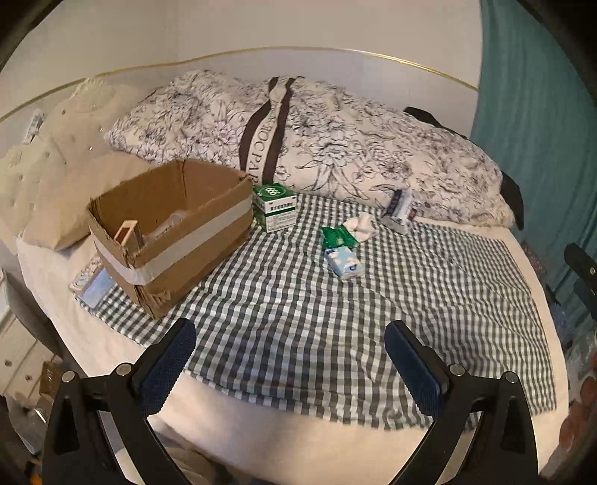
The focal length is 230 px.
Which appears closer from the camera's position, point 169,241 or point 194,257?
point 169,241

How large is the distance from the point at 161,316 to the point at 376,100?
1388 millimetres

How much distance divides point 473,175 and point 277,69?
1.23 metres

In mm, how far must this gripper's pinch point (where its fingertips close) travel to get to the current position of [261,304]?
239

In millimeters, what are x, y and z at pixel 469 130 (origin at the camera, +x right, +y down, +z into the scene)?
(1053, -739, 884)

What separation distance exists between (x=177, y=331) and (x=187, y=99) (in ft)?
3.44

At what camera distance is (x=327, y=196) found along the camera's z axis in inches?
24.03

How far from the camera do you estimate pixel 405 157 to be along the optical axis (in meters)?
0.58

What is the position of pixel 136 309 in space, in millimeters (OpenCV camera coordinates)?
(-267, 93, 328)

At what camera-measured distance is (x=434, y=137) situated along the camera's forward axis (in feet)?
2.15

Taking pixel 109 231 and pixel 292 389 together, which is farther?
pixel 109 231

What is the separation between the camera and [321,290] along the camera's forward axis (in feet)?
1.27

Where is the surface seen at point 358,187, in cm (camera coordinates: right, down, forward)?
(18.4, -18.5, 58.2)

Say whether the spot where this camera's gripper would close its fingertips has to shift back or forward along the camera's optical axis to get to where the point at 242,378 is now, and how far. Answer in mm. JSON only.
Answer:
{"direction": "forward", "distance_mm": 130}

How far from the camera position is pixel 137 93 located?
2.982 feet

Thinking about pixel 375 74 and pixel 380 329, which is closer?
pixel 380 329

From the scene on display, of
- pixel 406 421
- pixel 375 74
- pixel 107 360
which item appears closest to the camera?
pixel 406 421

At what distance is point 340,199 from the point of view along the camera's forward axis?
609mm

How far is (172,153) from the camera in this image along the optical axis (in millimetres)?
651

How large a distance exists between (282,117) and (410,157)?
0.42m

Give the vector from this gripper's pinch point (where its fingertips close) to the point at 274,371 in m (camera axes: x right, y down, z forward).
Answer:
(-0.021, 0.115, 0.142)

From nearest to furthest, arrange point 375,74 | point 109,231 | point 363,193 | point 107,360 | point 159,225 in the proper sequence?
point 107,360
point 109,231
point 159,225
point 363,193
point 375,74

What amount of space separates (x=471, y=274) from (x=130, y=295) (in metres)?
0.70

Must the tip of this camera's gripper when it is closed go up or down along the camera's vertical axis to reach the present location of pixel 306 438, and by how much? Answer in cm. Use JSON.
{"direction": "down", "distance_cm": 17.8}

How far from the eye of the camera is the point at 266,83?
2.521ft

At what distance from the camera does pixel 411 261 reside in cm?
45.2

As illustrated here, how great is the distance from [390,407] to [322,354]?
0.12m
